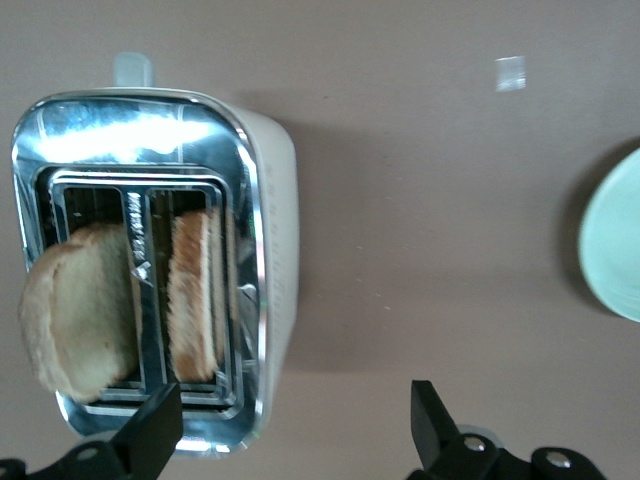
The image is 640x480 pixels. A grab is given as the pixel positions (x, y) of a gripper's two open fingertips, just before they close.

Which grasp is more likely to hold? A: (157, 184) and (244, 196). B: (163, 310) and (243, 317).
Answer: B

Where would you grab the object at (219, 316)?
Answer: [[166, 289], [238, 294]]

